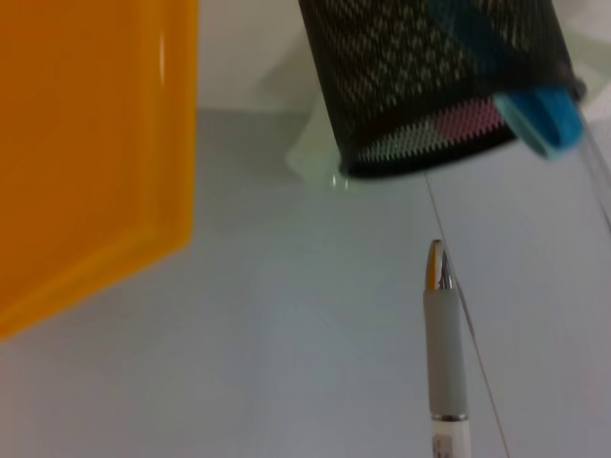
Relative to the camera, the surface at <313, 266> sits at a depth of 417 mm.
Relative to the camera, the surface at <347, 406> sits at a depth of 401 mm.
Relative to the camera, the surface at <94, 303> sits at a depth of 308 mm.
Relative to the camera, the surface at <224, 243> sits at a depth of 372 mm.
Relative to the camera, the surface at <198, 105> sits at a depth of 379 mm.
